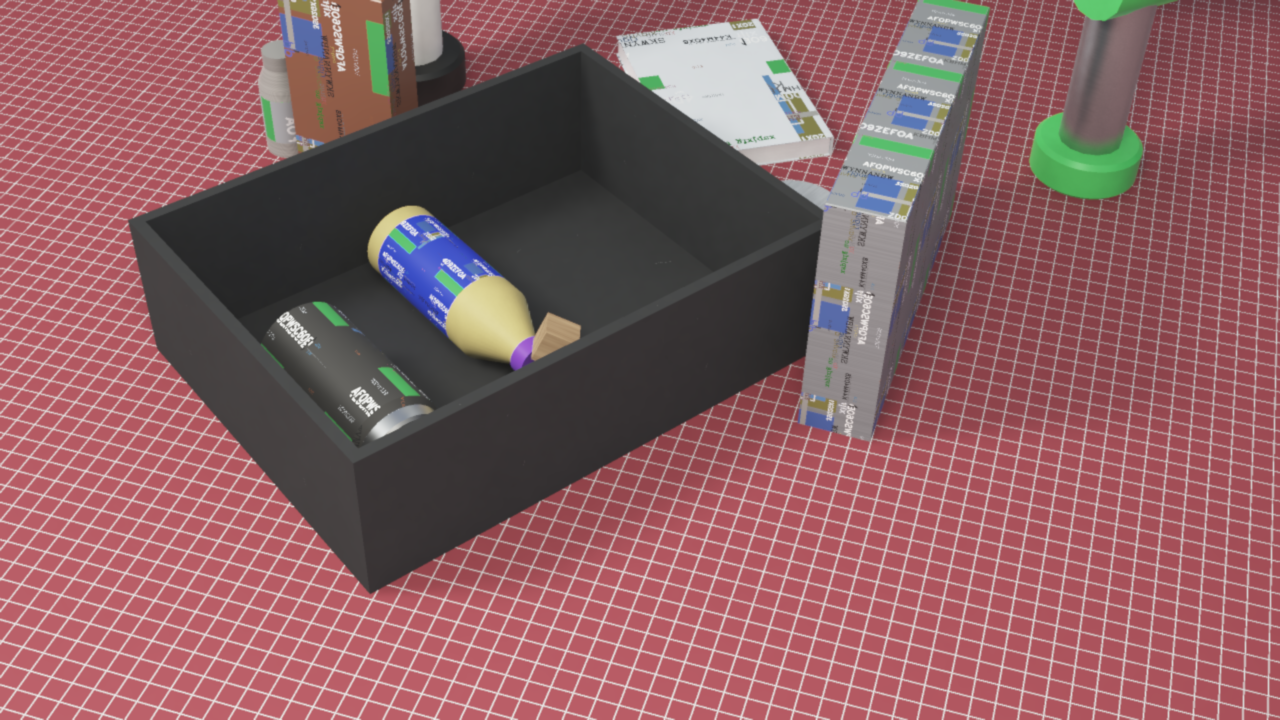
Between the box at pixel 889,217 and the book at pixel 730,88, how far is it?
About 18.4 inches.
Say how far the bottle at pixel 453,287 is from the block at pixel 553,335.
About 4.1 inches.
Can you tell if the book at pixel 730,88 is closer to the camera than the box at pixel 889,217? (Y/N)
N.
Compare the depth of pixel 462,689 and pixel 1193,292. Which is farther?
Pixel 1193,292.
From this vantage point, how far off is the block at pixel 553,335?
About 44.9 inches.
Distance between pixel 881,267 and pixel 567,453 please
About 9.6 inches.
camera distance: pixel 881,267 less than pixel 294,82? (Y/N)
Y.
Estimate depth: the bottle at pixel 453,287.
About 47.2 inches.
